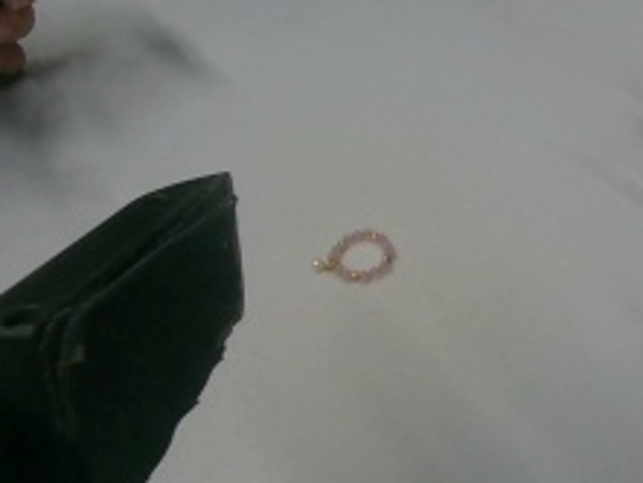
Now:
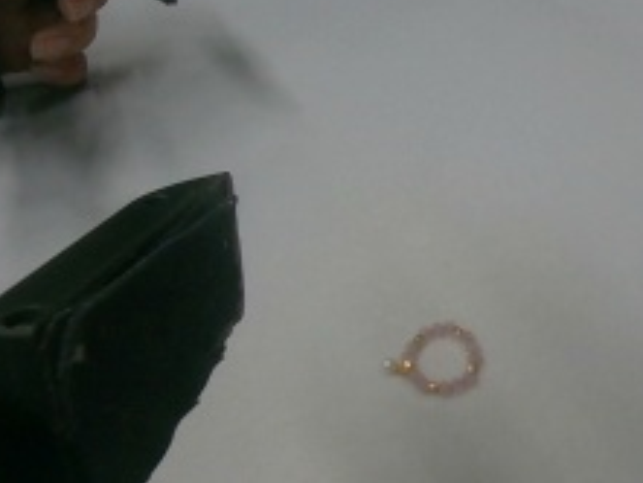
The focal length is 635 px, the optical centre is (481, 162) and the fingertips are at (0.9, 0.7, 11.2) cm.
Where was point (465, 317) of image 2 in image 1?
[379, 224]
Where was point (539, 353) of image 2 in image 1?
[441, 245]
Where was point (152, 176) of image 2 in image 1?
[99, 145]
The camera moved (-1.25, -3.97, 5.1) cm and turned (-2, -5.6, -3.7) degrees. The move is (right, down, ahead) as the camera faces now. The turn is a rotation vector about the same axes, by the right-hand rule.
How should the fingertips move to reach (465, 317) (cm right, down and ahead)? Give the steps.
Same point in image 1: (379, 224)
Lens distortion: small
Corrected for the turn = (379, 224) rotated by (2, 5.6, 3.7) degrees = (439, 197)
Shift in y = 197 - 317 = -120 px
Pixels from centre = 197 - 162 = 35 px
Depth = (focal length * move down - pixels from centre * move ahead) / shift = (635 * (-3.97) - 35 * 5.1) / (-120) = (-2520.95 - 178.5) / (-120) = -2699.45 / (-120) = 22.5 cm
Right of the camera = (x - centre x) * depth / focal length = (465 - 481) * 22.5 / 635 = -0.6 cm
Down from the camera = (y - centre y) * depth / focal length = (317 - 162) * 22.5 / 635 = 5.5 cm
From the fingertips = (right, down, depth) - fingertips = (-0.6, 5.5, 22.5) - (0.9, 0.7, 11.2) = (-1.5, 4.8, 11.3) cm
Between the fingers? no
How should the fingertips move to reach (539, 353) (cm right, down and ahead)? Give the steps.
Same point in image 1: (441, 245)
Lens distortion: small
Corrected for the turn = (441, 245) rotated by (2, 5.6, 3.7) degrees = (499, 222)
Shift in y = 222 - 353 = -131 px
Pixels from centre = 222 - 162 = 60 px
Depth = (focal length * move down - pixels from centre * move ahead) / shift = (635 * (-3.97) - 60 * 5.1) / (-131) = (-2520.95 - 306) / (-131) = -2826.95 / (-131) = 21.6 cm
Right of the camera = (x - centre x) * depth / focal length = (539 - 481) * 21.6 / 635 = 2.0 cm
Down from the camera = (y - centre y) * depth / focal length = (353 - 162) * 21.6 / 635 = 6.5 cm
From the fingertips = (right, down, depth) - fingertips = (2.0, 6.5, 21.6) - (0.9, 0.7, 11.2) = (1.1, 5.8, 10.4) cm
Between the fingers? no
